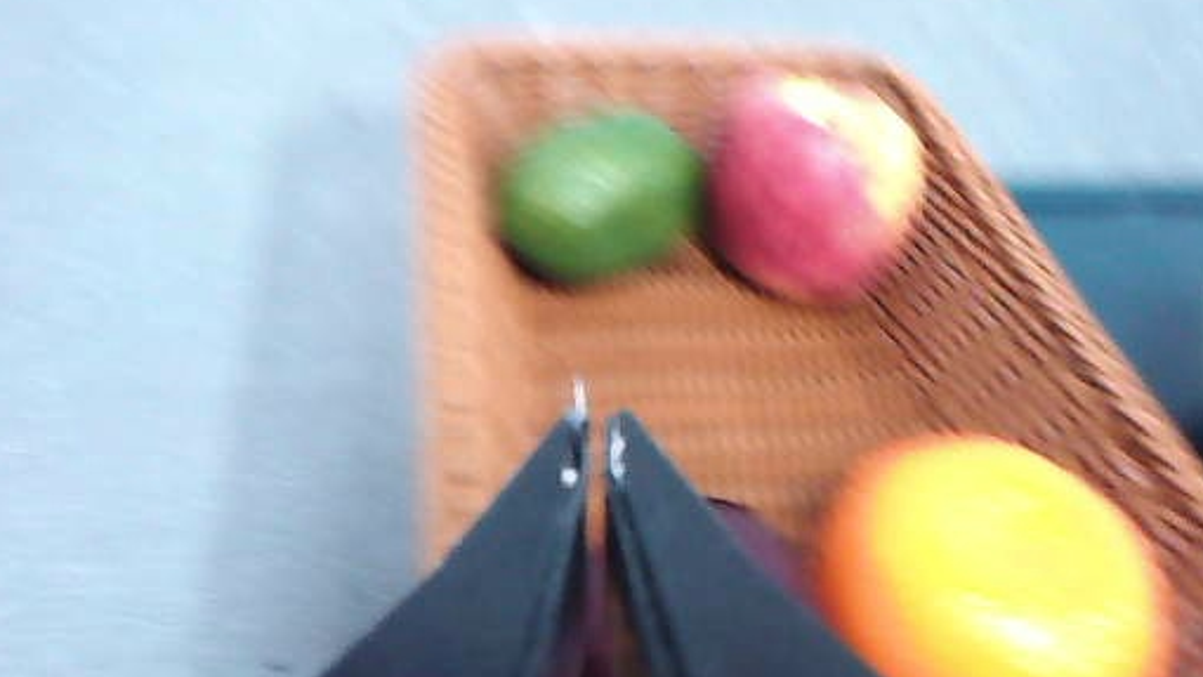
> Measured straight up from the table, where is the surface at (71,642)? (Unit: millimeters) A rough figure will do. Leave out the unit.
0
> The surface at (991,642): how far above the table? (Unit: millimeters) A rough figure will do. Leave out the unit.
66
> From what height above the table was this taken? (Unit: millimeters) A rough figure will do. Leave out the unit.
273
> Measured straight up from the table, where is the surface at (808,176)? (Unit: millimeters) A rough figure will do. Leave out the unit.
73
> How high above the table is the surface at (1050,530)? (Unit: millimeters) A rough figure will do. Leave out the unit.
73
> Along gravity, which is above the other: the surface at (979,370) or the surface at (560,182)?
surface at (560,182)
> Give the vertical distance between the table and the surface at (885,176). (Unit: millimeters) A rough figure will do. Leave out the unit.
72
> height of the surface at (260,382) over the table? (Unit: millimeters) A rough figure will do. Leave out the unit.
0
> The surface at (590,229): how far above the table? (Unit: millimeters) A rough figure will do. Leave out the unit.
49
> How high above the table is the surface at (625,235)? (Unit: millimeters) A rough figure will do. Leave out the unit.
44
